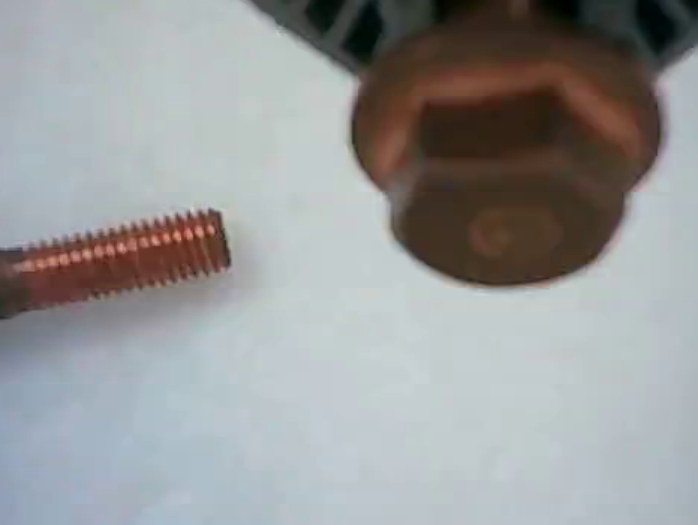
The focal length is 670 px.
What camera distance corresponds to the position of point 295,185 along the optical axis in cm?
21.6

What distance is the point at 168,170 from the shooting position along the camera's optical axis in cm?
21.9

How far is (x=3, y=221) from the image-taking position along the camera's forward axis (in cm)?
22.9

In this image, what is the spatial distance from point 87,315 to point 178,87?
0.281 ft

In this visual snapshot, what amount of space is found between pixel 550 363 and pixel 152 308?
0.440 feet

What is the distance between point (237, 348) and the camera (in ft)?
0.762

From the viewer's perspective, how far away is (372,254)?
219 mm

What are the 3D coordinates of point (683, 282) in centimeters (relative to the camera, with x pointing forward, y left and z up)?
(21.0, -10.2, -0.6)

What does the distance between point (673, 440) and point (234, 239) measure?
0.156 m

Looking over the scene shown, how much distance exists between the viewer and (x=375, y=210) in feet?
0.707

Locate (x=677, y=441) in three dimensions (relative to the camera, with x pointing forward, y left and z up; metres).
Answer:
(0.223, -0.106, -0.057)

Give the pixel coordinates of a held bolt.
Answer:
(505, 165)

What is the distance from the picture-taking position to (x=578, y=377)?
22.2 centimetres

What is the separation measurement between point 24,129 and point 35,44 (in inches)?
1.10

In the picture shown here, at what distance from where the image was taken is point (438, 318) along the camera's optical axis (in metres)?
0.222
